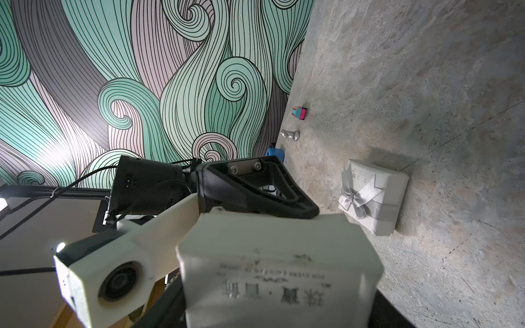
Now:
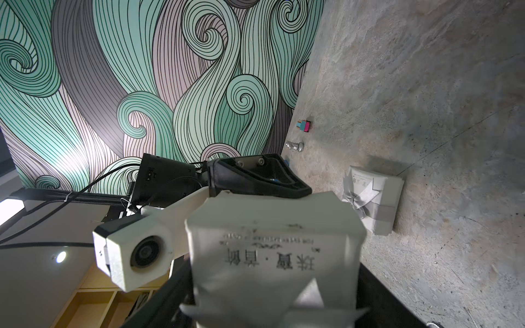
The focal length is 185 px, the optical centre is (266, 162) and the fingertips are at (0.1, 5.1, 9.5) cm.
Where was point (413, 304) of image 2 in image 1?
[416, 309]
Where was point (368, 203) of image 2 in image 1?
[369, 202]
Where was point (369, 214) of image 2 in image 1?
[369, 213]
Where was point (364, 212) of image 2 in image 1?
[364, 211]
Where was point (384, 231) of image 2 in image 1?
[386, 231]
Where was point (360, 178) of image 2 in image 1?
[360, 173]
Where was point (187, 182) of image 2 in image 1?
[174, 186]
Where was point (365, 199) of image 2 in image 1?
[365, 197]
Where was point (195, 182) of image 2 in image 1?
[182, 186]
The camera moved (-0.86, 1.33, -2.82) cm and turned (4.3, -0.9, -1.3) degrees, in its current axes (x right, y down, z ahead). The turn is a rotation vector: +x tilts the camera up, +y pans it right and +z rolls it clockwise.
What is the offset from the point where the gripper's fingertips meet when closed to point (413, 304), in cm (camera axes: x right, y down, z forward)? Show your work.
Same point in image 1: (416, 309)
Lens distortion: small
Corrected for the turn = (416, 309) rotated by (-4.3, 0.9, 1.3) degrees = (428, 339)
Disparity in y = 339 - 304 = 35 px
Pixels from centre = 339 - 162 = 177 px
Depth = (focal length * move down - pixels from centre * move ahead) / disparity = (185 * 1.33 - 177 * (-2.82)) / 35 = (246.05 - (-499.14)) / 35 = 745.19 / 35 = 21.3 cm
Right of the camera: about 16.9 cm
Down from the camera: about 15.5 cm
From the fingertips = (right, down, depth) - fingertips = (16.9, 15.5, 21.3) - (0.1, 5.1, 9.5) = (16.8, 10.4, 11.8) cm
Between the fingers? no
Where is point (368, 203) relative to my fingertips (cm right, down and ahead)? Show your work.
Same point in image 1: (369, 202)
Lens distortion: small
Corrected for the turn = (369, 202) rotated by (-4.3, 0.9, 1.3) degrees = (374, 220)
Disparity in y = 220 - 203 = 17 px
Pixels from centre = 220 - 162 = 58 px
Depth = (focal length * move down - pixels from centre * move ahead) / disparity = (185 * 1.33 - 58 * (-2.82)) / 17 = (246.05 - (-163.56)) / 17 = 409.61 / 17 = 24.1 cm
Right of the camera: about 13.3 cm
Down from the camera: about 5.0 cm
From the fingertips = (right, down, depth) - fingertips = (13.3, 5.0, 24.1) - (0.1, 5.1, 9.5) = (13.2, -0.1, 14.6) cm
Between the fingers? no
